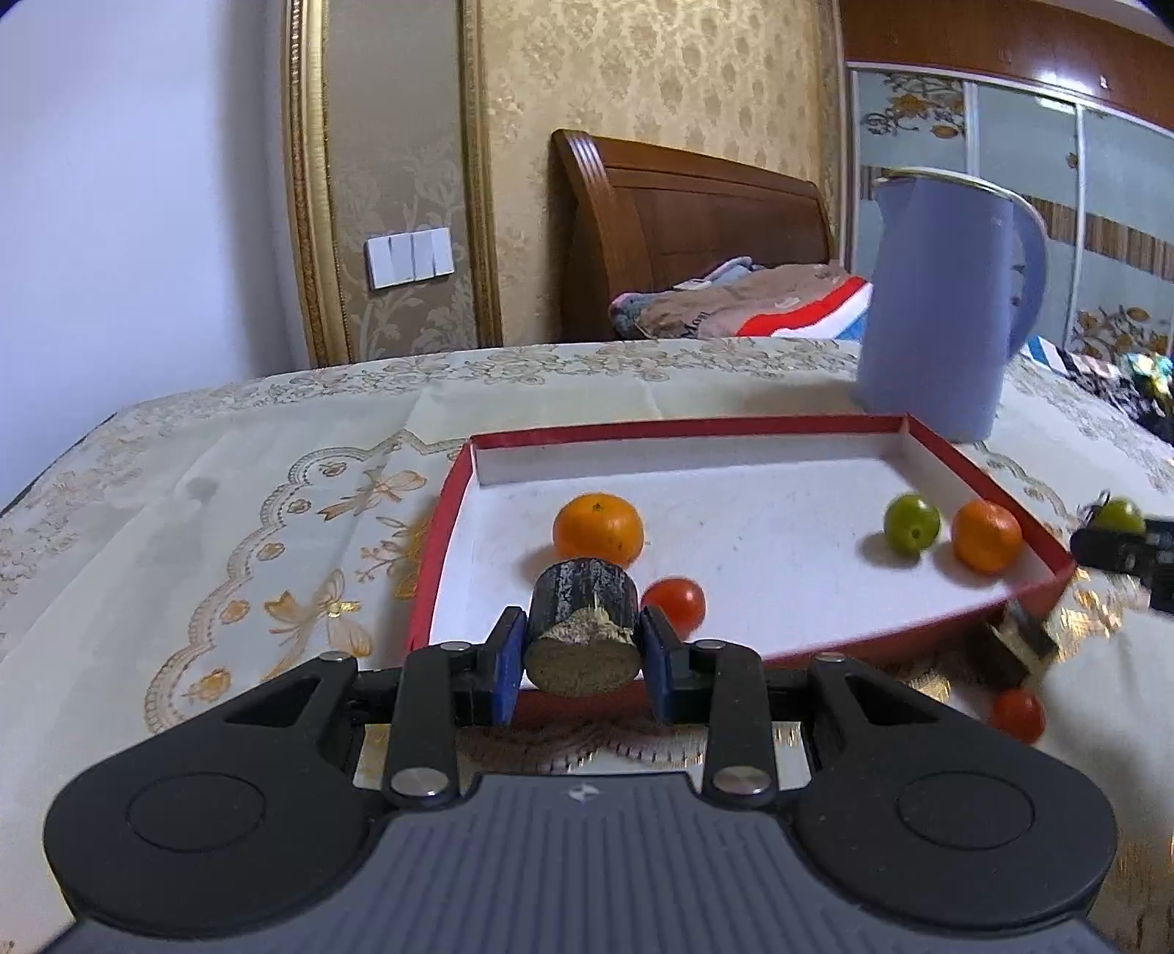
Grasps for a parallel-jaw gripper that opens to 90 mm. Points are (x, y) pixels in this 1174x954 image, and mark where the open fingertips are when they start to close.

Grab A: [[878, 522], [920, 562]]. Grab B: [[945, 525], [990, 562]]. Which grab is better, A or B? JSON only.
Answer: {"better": "A", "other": "misses"}

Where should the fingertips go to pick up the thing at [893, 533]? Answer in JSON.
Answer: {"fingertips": [[852, 517], [955, 570]]}

